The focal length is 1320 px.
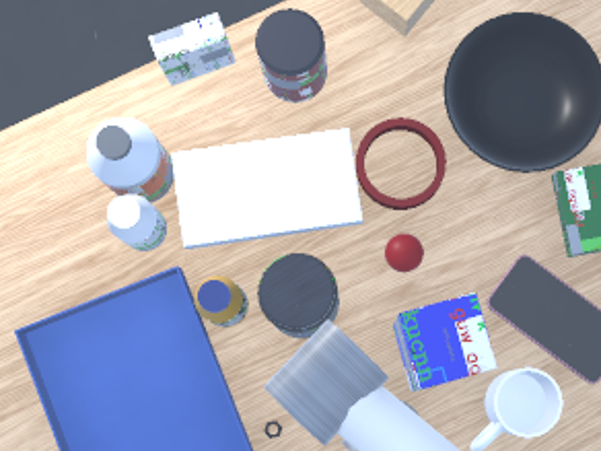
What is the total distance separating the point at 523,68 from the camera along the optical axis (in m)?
1.37

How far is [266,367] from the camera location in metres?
1.35

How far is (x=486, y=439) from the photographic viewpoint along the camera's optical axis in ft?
4.10

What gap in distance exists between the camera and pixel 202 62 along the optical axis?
1348 millimetres

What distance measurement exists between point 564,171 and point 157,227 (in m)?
0.41

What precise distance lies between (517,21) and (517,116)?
3.92 inches

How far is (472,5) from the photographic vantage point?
1.39 metres

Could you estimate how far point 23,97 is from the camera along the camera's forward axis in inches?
82.68

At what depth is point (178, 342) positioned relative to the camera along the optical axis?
1.35 meters

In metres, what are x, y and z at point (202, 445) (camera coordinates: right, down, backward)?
(-0.097, 0.220, -1.338)

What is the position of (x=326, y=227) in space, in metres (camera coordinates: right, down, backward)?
(0.027, 0.002, -1.350)

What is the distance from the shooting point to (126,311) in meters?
1.36

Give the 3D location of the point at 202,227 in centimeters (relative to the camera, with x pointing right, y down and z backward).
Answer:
(-9.7, 0.2, -134.3)

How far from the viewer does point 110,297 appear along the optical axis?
134.6 cm
